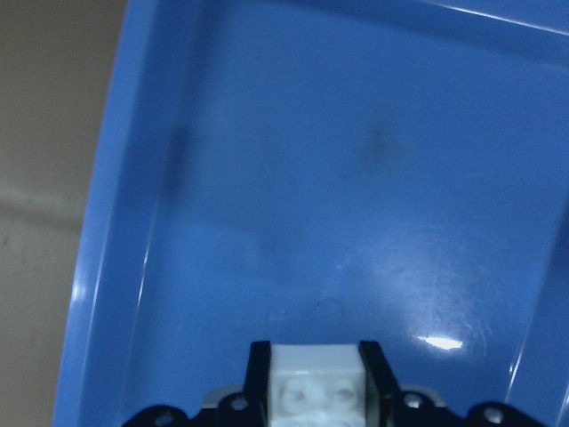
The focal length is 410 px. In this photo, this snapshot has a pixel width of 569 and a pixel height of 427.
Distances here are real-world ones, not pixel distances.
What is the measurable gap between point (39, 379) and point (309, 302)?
6.87 inches

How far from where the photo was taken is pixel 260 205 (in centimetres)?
23.4

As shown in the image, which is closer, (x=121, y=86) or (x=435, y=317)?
(x=121, y=86)

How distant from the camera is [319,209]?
0.763ft

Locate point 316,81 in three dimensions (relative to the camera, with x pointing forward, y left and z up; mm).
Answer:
(225, -16, 73)

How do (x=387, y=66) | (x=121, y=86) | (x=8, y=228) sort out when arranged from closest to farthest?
(x=121, y=86), (x=387, y=66), (x=8, y=228)

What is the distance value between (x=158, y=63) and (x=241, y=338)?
0.515 ft

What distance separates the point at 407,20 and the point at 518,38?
59 millimetres

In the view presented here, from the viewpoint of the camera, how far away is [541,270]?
23.1 centimetres

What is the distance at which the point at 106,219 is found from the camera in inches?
8.14

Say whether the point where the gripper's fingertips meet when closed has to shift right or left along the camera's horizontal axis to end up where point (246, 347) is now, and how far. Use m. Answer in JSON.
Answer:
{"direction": "left", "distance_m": 0.036}

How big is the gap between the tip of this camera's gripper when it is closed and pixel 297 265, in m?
0.082

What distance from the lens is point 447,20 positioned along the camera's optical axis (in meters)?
0.219

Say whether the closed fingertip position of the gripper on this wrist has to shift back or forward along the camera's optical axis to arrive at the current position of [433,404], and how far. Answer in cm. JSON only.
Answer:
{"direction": "back", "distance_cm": 4.9}

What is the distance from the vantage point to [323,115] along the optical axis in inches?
8.94

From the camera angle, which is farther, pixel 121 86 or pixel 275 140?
pixel 275 140

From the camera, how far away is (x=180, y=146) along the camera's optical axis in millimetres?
231

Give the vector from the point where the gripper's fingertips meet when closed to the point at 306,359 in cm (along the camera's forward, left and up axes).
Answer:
(-1.6, 0.6, 0.7)

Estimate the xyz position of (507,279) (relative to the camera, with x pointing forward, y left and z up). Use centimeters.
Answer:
(23.2, -12.4, -3.6)

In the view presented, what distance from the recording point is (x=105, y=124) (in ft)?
0.660

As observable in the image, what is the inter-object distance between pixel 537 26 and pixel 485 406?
19.9 centimetres

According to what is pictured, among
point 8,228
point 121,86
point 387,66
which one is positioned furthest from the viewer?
point 8,228

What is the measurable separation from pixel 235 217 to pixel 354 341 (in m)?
0.100

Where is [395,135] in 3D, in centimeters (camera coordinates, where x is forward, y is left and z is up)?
(22.6, -5.9, 4.4)

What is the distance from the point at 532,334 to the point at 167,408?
0.689 ft

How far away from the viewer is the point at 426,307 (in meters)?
0.236
